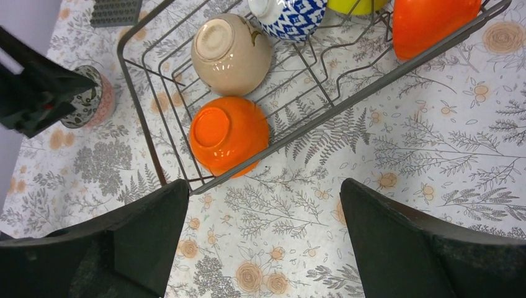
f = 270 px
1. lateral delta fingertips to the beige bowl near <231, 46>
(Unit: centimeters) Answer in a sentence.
To be in line with the beige bowl near <231, 46>, the fingertips should slide 4.3 centimeters to the left.
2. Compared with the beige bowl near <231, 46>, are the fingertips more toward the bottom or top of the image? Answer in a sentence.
The fingertips are nearer the bottom of the image than the beige bowl near <231, 46>.
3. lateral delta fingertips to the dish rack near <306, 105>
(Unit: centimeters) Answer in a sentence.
To be in line with the dish rack near <306, 105>, the fingertips should slide 5.8 centimeters to the right.
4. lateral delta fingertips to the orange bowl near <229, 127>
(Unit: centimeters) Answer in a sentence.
To be in line with the orange bowl near <229, 127>, the fingertips should slide 4.4 centimeters to the left.
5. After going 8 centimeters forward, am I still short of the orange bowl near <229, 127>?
yes
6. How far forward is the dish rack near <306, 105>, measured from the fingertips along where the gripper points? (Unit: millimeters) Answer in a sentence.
In the pointing direction, the distance still to close between the jaws and the dish rack near <306, 105> is 213 millimeters.
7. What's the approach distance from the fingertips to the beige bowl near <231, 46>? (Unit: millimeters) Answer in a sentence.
In the gripper's forward direction, the gap from the tips to the beige bowl near <231, 46> measures 235 millimeters.
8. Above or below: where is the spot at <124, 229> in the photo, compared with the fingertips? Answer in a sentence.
In the photo, the spot at <124, 229> is below the fingertips.
